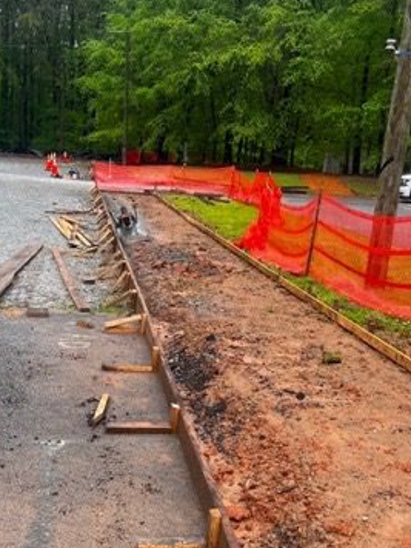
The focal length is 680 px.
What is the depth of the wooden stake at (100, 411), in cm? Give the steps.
Endpoints: (108, 393), (94, 426)
Actual size: about 28.1 cm
Size in pixels = sqrt((108 - 94)^2 + (426 - 393)^2) = 36 px
Depth = focal length * actual size / size in pixels = 680 * 28.1 / 36 = 530.8 cm
